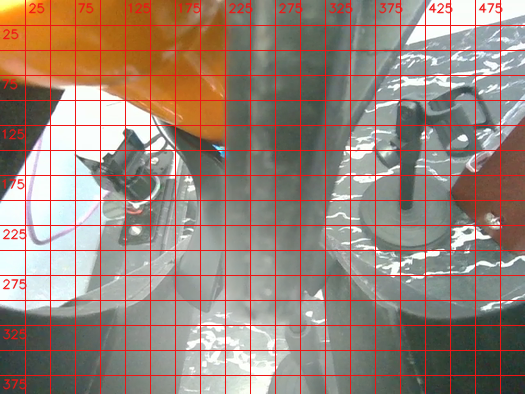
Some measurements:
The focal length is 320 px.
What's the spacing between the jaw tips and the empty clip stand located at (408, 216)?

Approx. 30.9 cm

